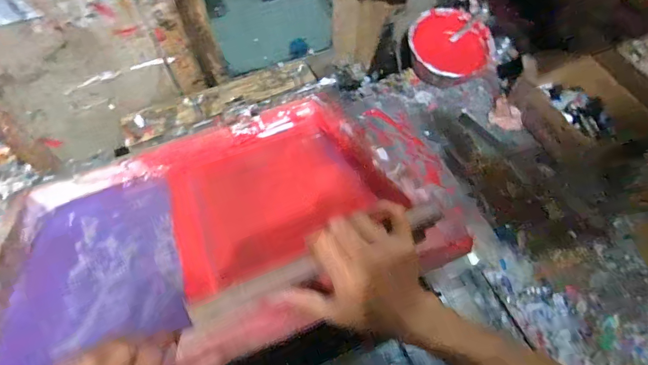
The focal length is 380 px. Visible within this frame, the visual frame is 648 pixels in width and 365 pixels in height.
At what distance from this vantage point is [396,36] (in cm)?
92.0

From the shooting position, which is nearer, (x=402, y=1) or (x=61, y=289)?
(x=61, y=289)

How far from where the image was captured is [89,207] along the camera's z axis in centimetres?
62.8

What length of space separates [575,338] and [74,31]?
933 mm

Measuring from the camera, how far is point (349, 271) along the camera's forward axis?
323 millimetres

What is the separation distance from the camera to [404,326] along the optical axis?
0.390 metres

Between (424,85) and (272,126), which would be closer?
(272,126)

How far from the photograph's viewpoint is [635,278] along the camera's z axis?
0.593 m

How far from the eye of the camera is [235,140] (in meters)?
0.701

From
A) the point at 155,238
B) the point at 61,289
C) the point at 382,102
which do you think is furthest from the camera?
the point at 382,102

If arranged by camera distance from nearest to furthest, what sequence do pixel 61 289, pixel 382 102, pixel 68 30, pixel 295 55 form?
pixel 61 289 → pixel 68 30 → pixel 382 102 → pixel 295 55

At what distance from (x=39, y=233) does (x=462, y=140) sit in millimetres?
749

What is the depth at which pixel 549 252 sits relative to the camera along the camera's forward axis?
639mm

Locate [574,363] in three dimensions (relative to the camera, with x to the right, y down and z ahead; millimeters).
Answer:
(374, 269, 536)

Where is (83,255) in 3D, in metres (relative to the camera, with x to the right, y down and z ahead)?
(-0.334, 0.103, 0.533)

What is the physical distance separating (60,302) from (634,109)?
0.995 m

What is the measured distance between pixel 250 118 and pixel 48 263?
378mm

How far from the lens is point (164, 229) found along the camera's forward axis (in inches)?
22.07

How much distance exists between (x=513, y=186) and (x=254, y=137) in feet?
1.619

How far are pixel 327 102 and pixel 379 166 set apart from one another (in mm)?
263

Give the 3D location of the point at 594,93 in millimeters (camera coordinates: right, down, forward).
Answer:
(562, -182, 774)

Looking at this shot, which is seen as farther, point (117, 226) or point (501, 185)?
point (501, 185)

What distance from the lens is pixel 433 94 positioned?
832 mm
